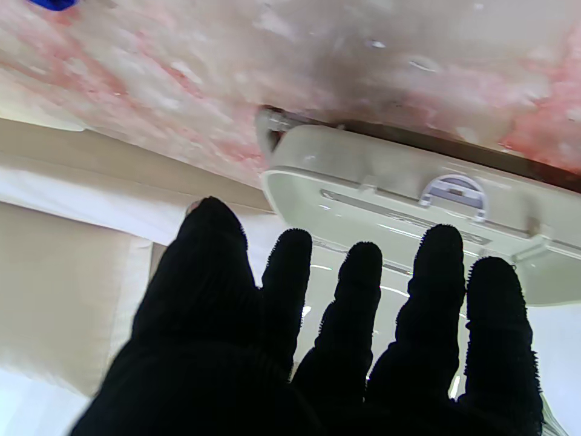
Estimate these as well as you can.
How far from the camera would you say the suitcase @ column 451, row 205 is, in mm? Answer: 199 mm.
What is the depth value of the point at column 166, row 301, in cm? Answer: 6.1 cm.
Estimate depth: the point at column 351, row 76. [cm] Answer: 22.2 cm.
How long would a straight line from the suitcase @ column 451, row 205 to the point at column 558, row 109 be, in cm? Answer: 8.0 cm.
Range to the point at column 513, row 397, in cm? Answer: 9.0 cm.
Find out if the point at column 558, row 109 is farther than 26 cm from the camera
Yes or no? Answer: No.
